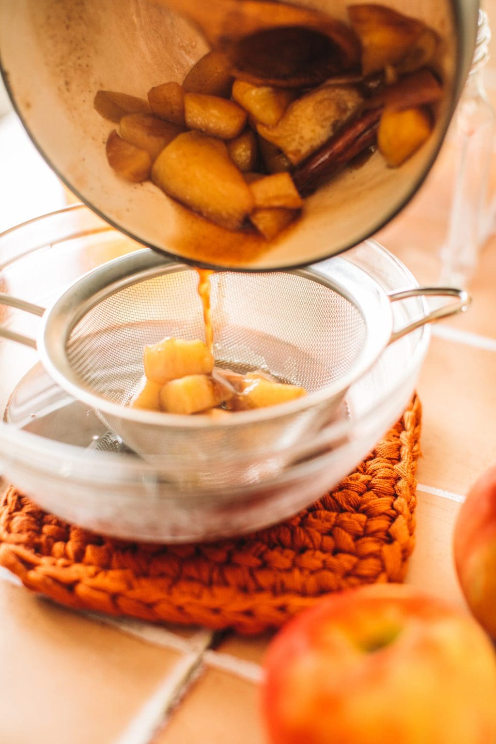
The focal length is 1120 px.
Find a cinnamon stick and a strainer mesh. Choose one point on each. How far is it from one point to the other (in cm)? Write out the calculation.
Cinnamon stick: at (337, 152), depth ≈ 44.3 cm
Strainer mesh: at (240, 328), depth ≈ 56.9 cm
Offset in the image plane ≈ 7.5 cm
Depth offset = 56.9 − 44.3 = 12.6 cm
Distance = √(offset in the image plane² + depth offset²) = √(7.5² + 12.6²) = 14.7 cm
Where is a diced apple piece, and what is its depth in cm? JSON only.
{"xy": [312, 120], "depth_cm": 44.6}
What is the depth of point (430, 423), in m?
0.52
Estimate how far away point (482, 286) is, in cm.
64.1
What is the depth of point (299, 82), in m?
0.45
